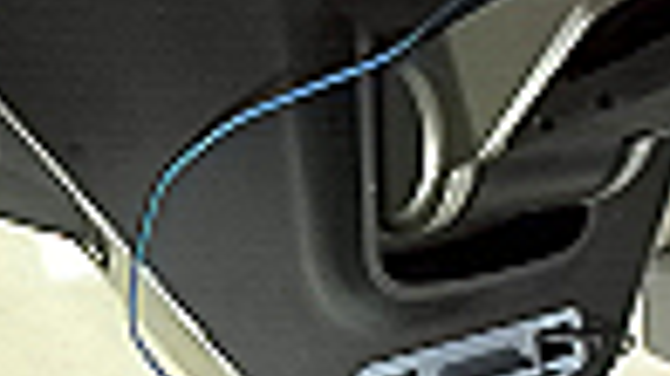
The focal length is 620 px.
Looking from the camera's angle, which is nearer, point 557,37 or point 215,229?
point 557,37

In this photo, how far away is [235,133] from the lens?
0.387 metres

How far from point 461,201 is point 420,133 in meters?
0.050

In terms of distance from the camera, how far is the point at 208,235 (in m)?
0.382

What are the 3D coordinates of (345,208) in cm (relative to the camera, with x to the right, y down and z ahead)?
(0.6, 1.4, 40.8)

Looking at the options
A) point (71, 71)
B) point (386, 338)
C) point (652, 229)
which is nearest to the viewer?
point (71, 71)

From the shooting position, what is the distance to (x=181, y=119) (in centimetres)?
37.5

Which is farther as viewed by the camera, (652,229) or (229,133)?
(652,229)

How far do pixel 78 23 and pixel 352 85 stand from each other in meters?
0.168

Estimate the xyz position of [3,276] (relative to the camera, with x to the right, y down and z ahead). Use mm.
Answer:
(-354, 95, 626)

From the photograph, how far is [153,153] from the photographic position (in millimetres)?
368

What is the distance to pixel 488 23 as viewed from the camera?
0.328 meters

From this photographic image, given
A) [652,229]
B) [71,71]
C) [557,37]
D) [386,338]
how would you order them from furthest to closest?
[652,229] > [386,338] > [71,71] > [557,37]

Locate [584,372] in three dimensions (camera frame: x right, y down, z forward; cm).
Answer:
(21.0, 15.8, 54.4)

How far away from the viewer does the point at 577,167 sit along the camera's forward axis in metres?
0.423

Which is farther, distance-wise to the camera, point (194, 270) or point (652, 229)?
point (652, 229)

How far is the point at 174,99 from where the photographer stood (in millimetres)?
374

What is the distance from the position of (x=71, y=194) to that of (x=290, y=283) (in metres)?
0.149

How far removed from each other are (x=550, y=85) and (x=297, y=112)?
153mm

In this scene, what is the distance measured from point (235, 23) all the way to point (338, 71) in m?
0.073

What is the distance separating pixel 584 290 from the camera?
1.792ft

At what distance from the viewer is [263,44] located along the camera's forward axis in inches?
15.69

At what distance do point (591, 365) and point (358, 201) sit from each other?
11.48 inches
